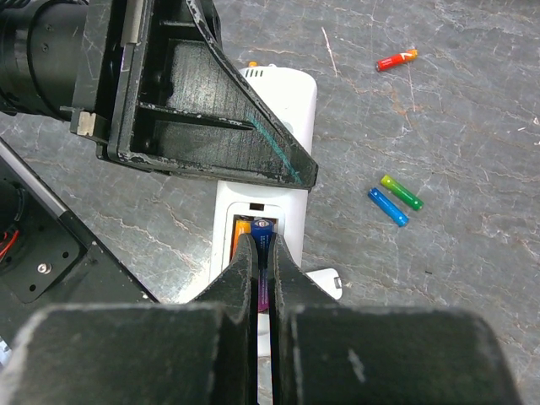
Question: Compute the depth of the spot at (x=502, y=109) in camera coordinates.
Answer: 12.9 inches.

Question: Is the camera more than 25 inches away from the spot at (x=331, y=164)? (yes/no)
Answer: No.

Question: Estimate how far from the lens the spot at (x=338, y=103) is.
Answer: 13.6 inches.

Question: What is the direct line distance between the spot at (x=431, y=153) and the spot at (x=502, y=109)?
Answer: 3.5 inches.

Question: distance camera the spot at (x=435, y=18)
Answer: 14.4 inches.

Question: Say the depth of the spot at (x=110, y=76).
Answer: 5.4 inches.

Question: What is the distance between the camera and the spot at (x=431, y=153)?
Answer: 12.6 inches.

